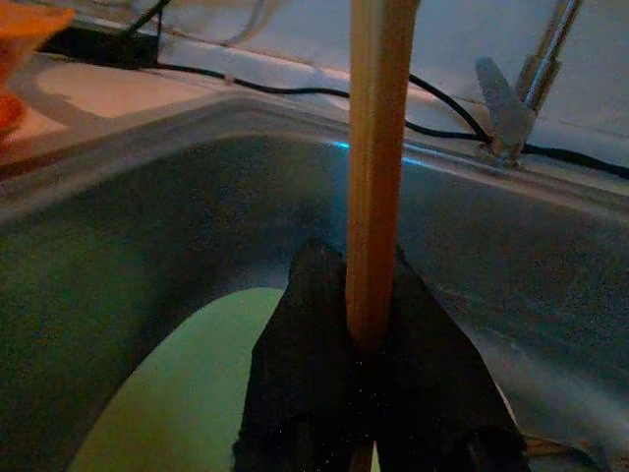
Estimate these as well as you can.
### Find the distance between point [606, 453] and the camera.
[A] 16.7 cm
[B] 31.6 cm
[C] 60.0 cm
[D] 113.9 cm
B

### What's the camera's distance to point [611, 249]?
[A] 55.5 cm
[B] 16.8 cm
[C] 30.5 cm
C

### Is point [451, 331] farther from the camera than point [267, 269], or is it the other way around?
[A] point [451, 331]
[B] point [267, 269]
B

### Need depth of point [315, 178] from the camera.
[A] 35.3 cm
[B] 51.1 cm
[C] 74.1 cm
A

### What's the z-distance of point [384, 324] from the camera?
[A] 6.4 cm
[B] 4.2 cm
A

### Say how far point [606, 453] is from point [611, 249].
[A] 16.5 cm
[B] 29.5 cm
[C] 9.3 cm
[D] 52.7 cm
A

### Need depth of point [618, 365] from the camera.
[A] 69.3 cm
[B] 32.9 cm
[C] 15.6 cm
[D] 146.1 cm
B

